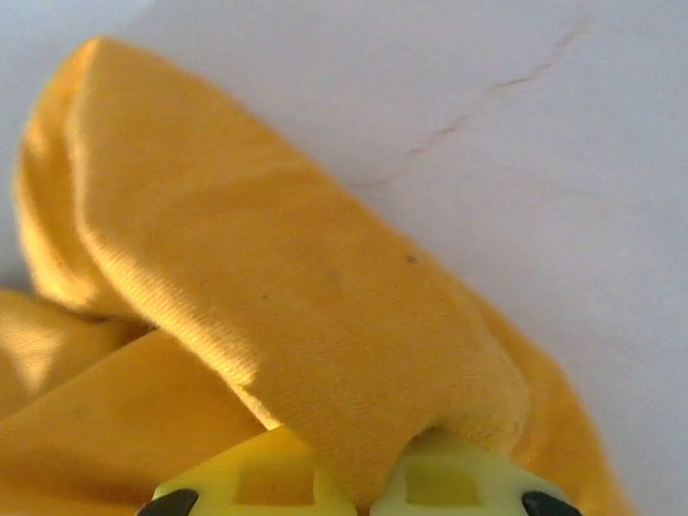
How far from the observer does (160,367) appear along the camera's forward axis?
11.6 centimetres

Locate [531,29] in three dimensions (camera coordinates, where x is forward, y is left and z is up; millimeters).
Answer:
(139, -51, 63)

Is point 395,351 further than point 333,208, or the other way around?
point 333,208

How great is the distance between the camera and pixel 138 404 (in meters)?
0.112

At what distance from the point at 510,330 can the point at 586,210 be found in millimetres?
41

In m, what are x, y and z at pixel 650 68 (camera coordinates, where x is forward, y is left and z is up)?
(0.140, -0.085, 0.053)

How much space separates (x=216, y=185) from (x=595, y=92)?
0.107 meters

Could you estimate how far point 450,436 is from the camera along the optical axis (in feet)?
0.260

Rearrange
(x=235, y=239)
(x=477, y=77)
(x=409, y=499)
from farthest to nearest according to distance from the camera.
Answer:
(x=477, y=77) → (x=235, y=239) → (x=409, y=499)

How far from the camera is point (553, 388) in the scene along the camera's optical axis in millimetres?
138

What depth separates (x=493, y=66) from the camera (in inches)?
5.49

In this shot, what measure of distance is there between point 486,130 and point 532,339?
61 mm

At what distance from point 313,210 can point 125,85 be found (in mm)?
56

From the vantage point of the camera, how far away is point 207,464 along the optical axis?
0.072m

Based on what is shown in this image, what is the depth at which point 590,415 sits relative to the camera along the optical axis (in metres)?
0.150

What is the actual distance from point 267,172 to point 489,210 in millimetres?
65

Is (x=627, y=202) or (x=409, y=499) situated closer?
(x=409, y=499)

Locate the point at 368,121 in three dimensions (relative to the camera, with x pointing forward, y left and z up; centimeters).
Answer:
(14.1, -0.7, 3.8)

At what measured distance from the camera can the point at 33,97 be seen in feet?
0.457

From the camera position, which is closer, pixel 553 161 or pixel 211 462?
pixel 211 462

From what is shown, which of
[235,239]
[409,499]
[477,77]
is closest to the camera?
[409,499]

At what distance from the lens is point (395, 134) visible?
141 millimetres

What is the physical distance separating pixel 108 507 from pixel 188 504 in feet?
0.178
